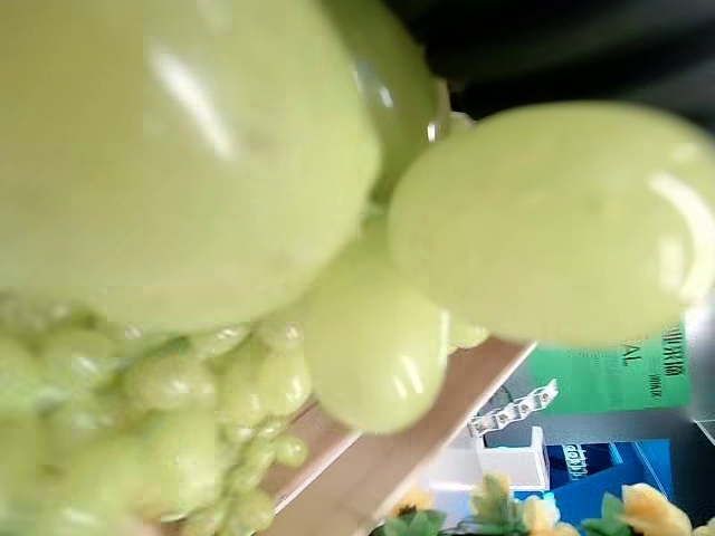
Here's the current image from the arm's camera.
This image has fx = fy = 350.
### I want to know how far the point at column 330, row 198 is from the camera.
Maybe 6.1 cm.

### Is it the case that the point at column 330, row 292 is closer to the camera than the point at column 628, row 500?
yes

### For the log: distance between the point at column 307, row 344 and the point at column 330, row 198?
Looks like 3.9 cm.

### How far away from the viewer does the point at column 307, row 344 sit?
Looks like 8.6 cm.

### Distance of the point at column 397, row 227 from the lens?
6.8 cm from the camera.

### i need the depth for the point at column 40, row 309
Close to 9.2 cm.

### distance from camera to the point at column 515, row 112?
Close to 5.5 cm.

